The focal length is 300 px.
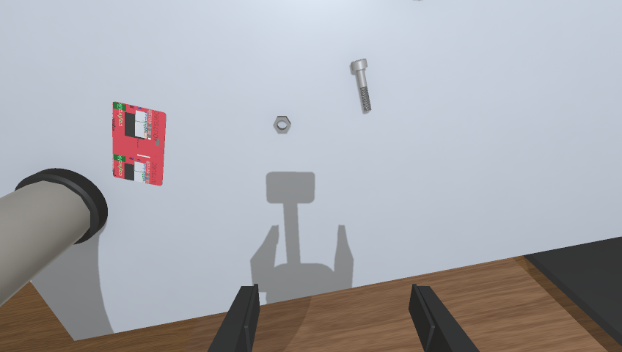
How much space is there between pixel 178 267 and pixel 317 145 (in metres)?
0.242

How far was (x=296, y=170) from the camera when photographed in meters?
0.341

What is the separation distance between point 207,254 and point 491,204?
14.08 inches

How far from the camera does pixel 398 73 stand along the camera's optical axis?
30.4 cm

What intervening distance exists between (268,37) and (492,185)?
0.988ft

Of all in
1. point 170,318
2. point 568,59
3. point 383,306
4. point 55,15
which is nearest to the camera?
point 55,15

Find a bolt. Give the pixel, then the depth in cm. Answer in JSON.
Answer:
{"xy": [362, 81], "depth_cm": 29.5}

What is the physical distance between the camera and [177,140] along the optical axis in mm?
325

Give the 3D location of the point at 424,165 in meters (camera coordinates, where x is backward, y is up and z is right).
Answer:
(-0.342, 0.012, 0.129)

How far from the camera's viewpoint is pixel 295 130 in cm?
32.4

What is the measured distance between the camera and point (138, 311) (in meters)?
0.415

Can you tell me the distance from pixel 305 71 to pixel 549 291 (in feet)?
5.297

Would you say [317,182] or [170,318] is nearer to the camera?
[317,182]

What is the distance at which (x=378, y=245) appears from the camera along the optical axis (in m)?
0.382

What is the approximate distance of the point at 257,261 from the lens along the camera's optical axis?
1.272ft

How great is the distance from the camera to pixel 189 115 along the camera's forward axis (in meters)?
0.315

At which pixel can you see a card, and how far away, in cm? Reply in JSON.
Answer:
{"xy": [138, 143], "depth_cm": 32.4}

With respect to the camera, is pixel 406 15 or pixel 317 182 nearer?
pixel 406 15

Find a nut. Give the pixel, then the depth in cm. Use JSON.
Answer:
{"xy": [278, 127], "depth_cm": 31.6}

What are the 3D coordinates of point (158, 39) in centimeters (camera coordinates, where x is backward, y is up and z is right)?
(-28.7, 13.0, -14.6)
